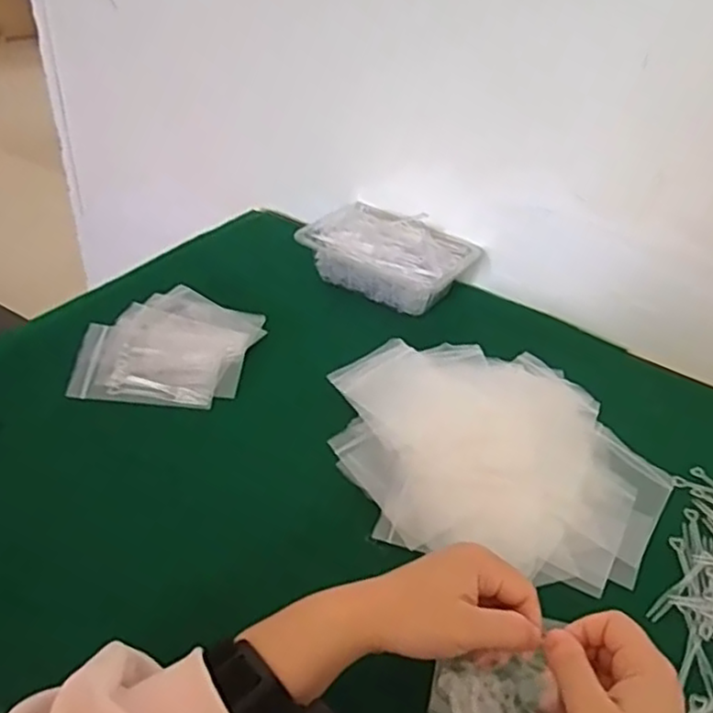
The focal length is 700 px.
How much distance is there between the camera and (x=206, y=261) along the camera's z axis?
81.6 cm

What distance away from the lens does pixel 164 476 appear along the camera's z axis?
59.2cm

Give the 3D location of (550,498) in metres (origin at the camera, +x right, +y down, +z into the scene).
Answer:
(0.152, 0.112, 0.534)

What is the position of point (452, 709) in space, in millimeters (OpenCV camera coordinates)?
(55, 203, 386)

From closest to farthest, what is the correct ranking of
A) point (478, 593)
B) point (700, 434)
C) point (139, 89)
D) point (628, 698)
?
point (628, 698) < point (478, 593) < point (700, 434) < point (139, 89)

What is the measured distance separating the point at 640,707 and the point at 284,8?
2.775 ft

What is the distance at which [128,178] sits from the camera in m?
1.053

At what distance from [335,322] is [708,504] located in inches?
15.44

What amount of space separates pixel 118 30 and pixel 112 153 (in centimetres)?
16.6

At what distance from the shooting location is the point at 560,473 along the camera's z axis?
55.3 cm

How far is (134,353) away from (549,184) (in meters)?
0.463

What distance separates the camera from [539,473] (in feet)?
1.794

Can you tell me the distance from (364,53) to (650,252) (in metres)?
0.422

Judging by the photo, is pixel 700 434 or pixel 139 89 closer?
pixel 700 434

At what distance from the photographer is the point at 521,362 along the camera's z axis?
652mm

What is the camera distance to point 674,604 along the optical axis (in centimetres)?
48.2

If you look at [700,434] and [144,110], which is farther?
[144,110]

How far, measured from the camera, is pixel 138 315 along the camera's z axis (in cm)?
69.7

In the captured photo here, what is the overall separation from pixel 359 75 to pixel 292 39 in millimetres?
94

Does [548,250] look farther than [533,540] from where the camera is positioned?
Yes

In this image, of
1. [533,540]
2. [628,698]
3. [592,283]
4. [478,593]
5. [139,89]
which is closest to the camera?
[628,698]

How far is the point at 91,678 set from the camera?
348mm

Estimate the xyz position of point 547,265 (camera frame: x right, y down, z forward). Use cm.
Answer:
(20.9, -9.9, 76.1)
